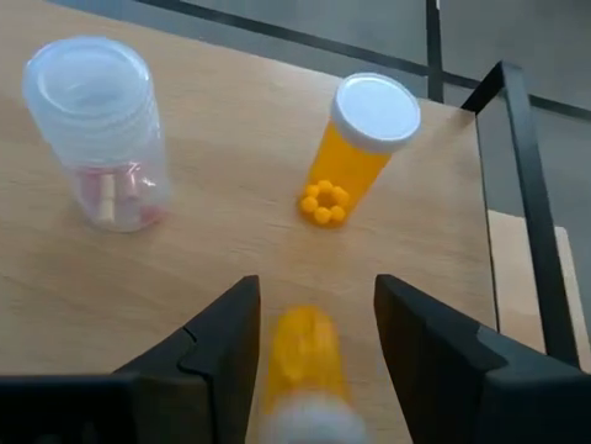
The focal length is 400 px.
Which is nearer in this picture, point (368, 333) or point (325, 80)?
point (368, 333)

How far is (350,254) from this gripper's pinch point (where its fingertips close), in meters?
0.055

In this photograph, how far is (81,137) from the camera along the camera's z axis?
10.4cm

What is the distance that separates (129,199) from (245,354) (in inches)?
3.01

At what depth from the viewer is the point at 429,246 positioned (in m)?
0.172

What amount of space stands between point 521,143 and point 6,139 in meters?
0.212

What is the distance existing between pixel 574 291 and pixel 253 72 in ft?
1.174

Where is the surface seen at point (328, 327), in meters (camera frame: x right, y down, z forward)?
(0.011, 0.034, 0.131)

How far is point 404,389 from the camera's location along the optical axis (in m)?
0.088

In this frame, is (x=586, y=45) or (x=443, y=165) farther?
(x=586, y=45)

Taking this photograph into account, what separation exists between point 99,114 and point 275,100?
0.350 feet

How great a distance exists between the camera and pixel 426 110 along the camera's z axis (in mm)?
209

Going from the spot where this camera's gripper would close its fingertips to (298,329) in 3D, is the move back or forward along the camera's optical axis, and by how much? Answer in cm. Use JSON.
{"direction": "forward", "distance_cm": 1.8}

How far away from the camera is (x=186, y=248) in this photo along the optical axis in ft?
0.492

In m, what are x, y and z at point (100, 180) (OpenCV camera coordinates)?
(-0.059, -0.013, 0.120)

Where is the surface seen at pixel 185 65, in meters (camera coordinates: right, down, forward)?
(-0.055, -0.078, 0.197)

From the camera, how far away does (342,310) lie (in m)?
0.151

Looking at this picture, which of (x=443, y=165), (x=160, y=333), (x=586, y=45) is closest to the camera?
(x=160, y=333)

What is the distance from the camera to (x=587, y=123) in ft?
6.000

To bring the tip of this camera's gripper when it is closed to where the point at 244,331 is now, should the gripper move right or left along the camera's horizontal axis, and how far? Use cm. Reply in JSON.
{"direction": "left", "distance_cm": 1.8}

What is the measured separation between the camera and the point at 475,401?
0.202 ft

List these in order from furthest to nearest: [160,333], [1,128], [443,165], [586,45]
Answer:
[586,45]
[443,165]
[1,128]
[160,333]

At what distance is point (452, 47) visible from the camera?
190.9cm

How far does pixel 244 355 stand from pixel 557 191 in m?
1.847

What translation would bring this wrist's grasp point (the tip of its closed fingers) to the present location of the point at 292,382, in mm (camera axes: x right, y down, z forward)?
(-9, 27, 5)

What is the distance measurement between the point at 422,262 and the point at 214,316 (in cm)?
11.3

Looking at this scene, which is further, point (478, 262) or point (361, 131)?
point (478, 262)
